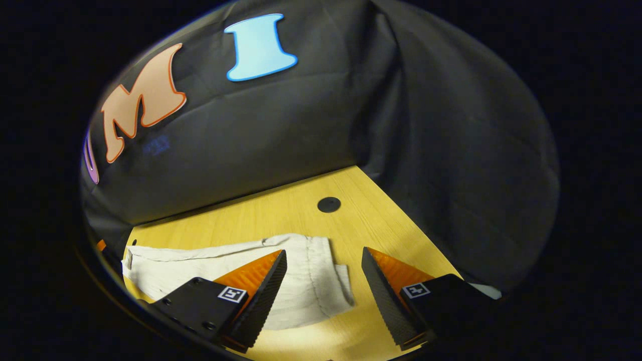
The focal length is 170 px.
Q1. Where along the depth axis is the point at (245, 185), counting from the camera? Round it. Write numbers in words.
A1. seventeen inches

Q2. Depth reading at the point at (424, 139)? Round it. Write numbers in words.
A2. seventeen inches

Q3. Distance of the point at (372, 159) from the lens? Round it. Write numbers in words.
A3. twenty inches

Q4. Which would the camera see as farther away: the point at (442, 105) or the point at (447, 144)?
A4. the point at (447, 144)

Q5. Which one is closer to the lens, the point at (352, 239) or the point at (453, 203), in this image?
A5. the point at (352, 239)

